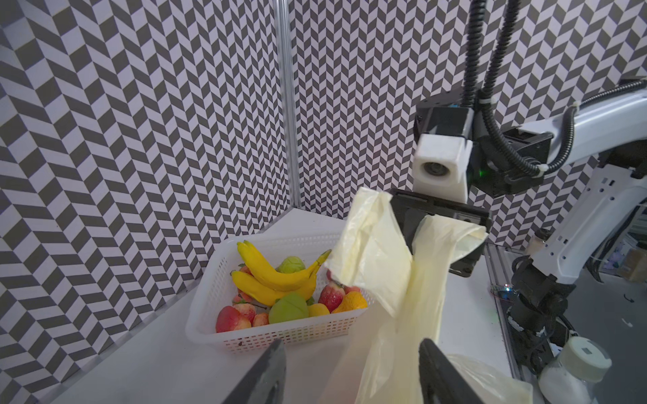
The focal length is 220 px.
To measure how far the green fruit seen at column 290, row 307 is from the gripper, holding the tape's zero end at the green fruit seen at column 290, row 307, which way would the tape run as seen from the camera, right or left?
Right.
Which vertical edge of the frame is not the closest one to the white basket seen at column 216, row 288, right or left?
Right.
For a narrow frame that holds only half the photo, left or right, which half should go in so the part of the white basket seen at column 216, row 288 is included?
Left.
